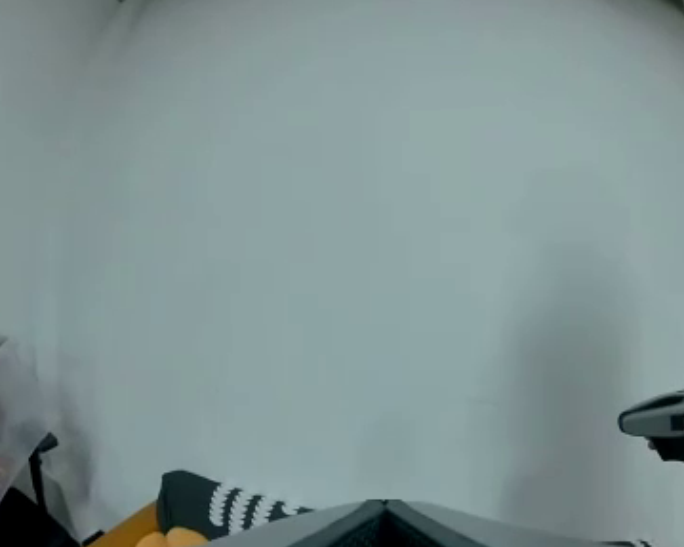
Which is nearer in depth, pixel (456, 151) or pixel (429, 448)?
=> pixel (429, 448)
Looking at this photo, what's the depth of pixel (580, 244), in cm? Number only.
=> 58.7
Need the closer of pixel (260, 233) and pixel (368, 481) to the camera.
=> pixel (368, 481)
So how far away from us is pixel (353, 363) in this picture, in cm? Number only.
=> 66.2
